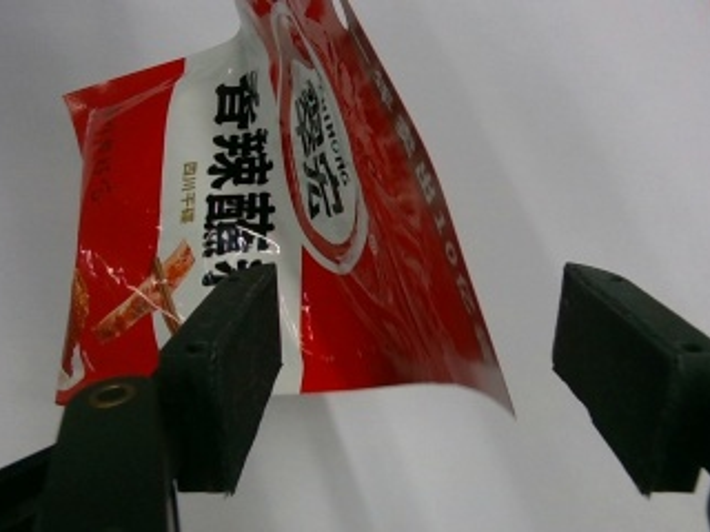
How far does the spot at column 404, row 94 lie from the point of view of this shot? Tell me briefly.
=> Roughly 27.5 cm from the viewpoint.
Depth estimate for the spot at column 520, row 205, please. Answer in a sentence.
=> I'd say 26.1 cm.
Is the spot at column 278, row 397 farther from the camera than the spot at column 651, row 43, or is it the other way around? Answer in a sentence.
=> The spot at column 651, row 43 is the farther one.
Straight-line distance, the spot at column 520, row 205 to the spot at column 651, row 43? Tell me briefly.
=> Estimated: 16.2 cm.
